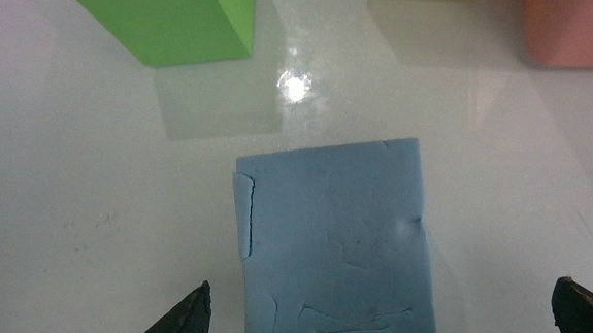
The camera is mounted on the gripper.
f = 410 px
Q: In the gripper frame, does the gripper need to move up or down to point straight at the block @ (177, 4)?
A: up
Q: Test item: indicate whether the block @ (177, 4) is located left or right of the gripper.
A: left
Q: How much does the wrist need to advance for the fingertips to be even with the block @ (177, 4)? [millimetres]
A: about 117 millimetres
